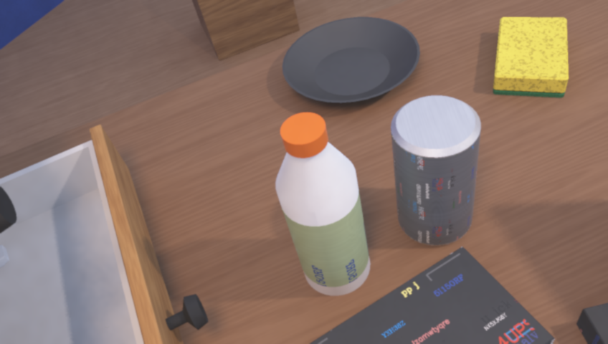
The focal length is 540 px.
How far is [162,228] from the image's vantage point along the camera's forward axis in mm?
540

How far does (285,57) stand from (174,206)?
229 millimetres

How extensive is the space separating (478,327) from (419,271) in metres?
0.086

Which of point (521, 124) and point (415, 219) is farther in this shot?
point (521, 124)

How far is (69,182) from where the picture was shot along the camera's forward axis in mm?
553

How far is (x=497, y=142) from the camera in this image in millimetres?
537

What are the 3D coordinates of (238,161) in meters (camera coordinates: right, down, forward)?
(-0.072, -0.011, 0.584)

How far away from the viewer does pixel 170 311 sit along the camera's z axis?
444 millimetres

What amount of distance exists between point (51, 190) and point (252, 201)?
0.208 meters

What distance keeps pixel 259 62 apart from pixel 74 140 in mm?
251

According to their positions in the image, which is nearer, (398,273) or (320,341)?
(320,341)

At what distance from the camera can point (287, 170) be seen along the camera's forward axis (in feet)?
1.204

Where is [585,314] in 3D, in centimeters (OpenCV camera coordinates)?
(20.2, 10.2, 38.4)

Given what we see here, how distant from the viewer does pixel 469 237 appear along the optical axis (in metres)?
0.471

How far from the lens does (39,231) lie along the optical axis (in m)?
0.546

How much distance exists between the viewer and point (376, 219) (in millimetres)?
501

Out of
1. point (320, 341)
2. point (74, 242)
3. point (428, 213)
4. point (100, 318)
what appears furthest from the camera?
point (74, 242)
